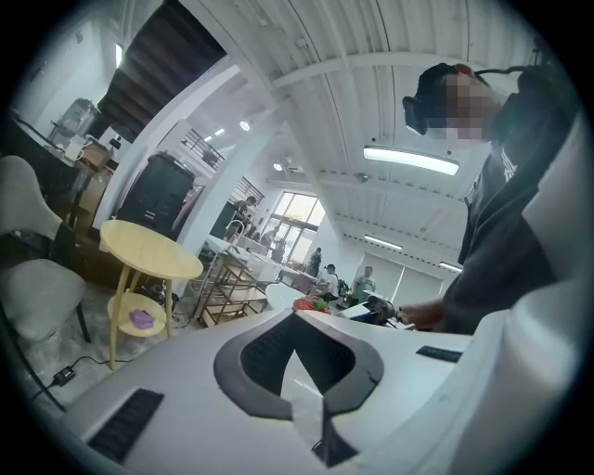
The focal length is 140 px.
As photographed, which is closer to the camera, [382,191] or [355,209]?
[382,191]

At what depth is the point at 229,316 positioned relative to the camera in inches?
56.02

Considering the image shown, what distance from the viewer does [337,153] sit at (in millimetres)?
2057

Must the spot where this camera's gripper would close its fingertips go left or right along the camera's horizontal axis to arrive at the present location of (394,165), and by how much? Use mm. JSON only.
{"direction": "right", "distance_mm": 1443}

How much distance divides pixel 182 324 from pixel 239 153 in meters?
1.69

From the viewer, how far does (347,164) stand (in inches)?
86.05

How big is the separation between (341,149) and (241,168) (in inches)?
61.73

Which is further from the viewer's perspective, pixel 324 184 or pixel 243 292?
pixel 324 184

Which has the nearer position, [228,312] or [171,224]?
[171,224]

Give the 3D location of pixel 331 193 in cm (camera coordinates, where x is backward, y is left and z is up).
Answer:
(-323.5, -82.5, 107.0)

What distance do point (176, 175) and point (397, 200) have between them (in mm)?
3405

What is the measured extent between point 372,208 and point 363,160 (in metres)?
1.43

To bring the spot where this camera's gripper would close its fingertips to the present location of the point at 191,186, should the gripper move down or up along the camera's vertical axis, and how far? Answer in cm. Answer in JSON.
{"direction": "up", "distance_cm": 62.2}

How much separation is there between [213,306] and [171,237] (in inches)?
40.53

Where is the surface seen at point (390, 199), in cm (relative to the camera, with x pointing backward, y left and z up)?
(-244.6, -184.7, 75.6)

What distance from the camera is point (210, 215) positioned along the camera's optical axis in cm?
121.2

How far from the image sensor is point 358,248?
458.0cm

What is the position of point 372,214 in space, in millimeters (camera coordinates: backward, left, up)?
(-3276, -1901, 584)

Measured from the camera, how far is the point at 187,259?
664 mm

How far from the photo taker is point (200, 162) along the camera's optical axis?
483.5 centimetres

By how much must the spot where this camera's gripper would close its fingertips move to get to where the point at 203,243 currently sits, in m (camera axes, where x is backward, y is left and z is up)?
(-1.121, 0.933, -0.004)

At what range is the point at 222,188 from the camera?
1.23 metres

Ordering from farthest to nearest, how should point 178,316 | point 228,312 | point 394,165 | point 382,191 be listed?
point 382,191 > point 394,165 > point 228,312 > point 178,316

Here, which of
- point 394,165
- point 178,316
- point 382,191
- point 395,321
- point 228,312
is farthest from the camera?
point 382,191

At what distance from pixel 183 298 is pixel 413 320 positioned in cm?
186.5

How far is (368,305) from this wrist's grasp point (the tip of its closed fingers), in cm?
22.4

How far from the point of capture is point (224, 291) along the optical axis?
1.09 metres
